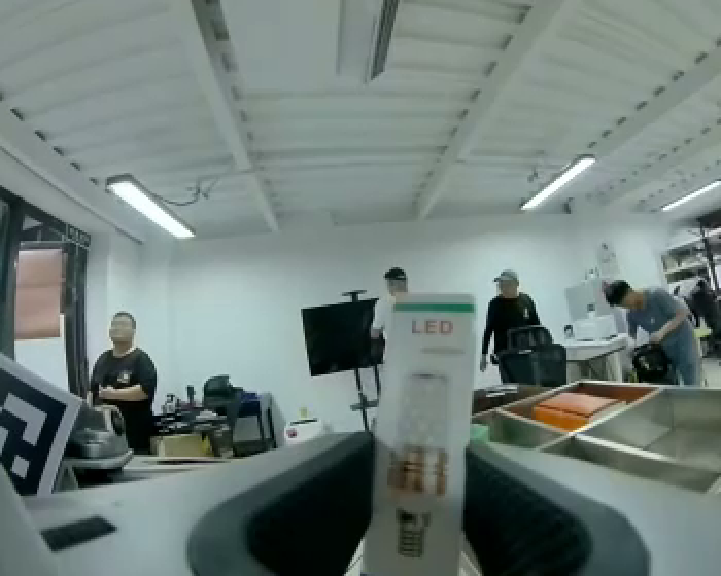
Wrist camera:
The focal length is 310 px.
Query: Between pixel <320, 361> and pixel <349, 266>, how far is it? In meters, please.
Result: Somewhere around 1.211 meters.
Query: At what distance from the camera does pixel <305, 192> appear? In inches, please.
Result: About 132.6 inches from the camera.
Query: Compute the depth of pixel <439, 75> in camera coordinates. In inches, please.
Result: The camera is 71.7 inches from pixel <439, 75>.
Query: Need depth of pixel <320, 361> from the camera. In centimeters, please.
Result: It's 324.4 centimeters away.
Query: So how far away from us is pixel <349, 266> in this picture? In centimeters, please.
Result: The camera is 379.8 centimeters from pixel <349, 266>.
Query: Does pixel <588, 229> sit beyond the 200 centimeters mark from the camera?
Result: Yes
